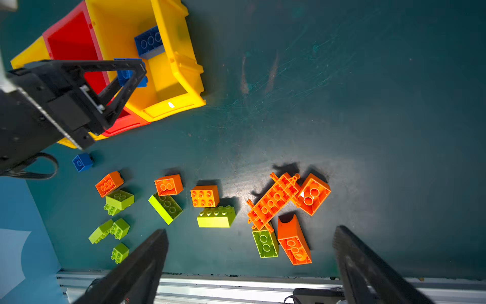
So how far is the yellow plastic bin @ (122, 19) from the smaller blue brick @ (83, 162), in millimetres?
Answer: 324 mm
I'd like to know which is nearer the camera: the smaller blue brick @ (83, 162) or the red plastic bin @ (69, 38).
Answer: the red plastic bin
Measure longest side of the orange brick @ (205, 194). I need it in millimetres.
Answer: 52 mm
